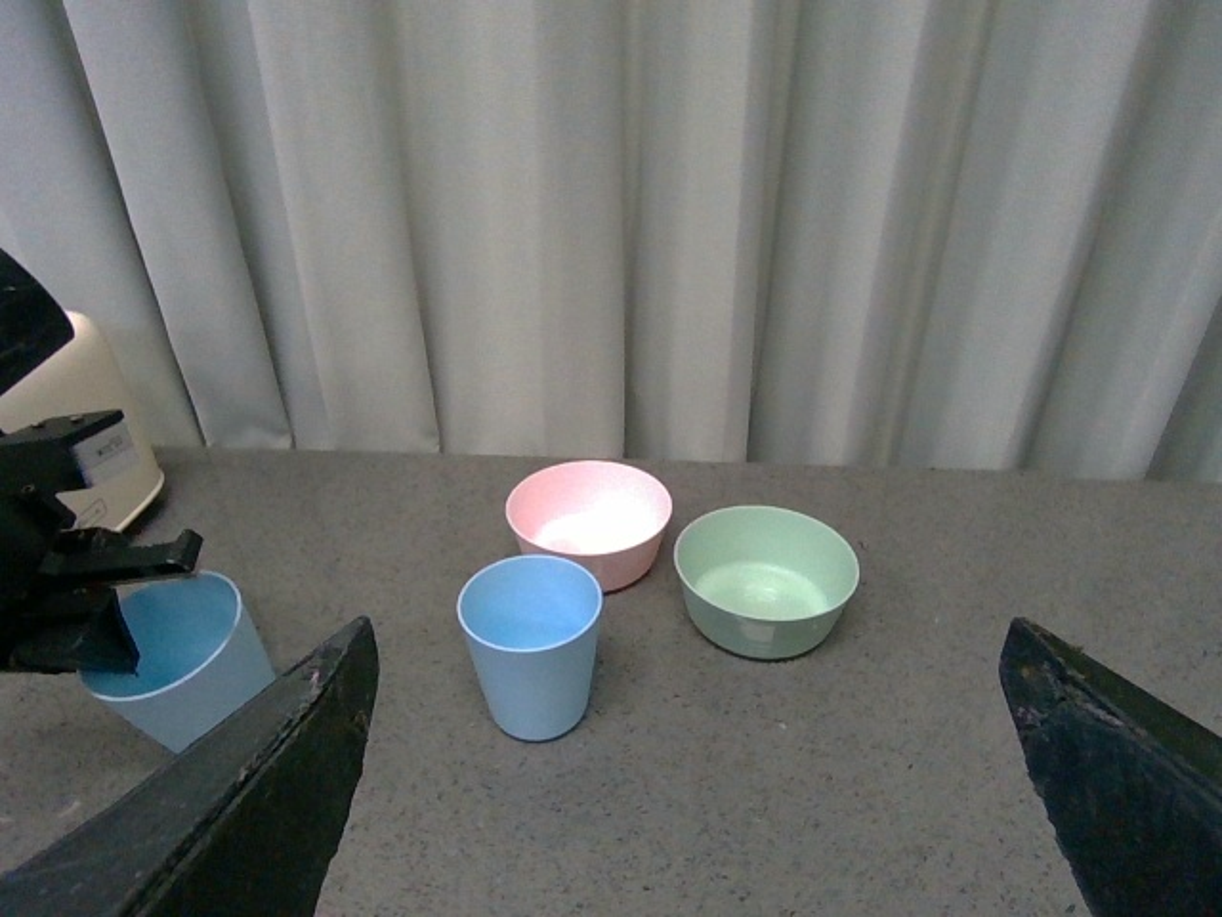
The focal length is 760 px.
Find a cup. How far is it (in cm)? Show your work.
Pixel: (531, 606)
Edge pixels: (515, 558), (570, 729)
Span in pixels = √((570 − 515)² + (729 − 558)²) = 180 px
Real span ≈ 10.0 cm
Distance from the camera = focal length × real span ÷ span in pixels = 760 × 10.0 ÷ 180 = 42.2 cm
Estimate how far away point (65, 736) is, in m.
0.433
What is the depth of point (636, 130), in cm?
58.7
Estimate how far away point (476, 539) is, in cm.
59.4
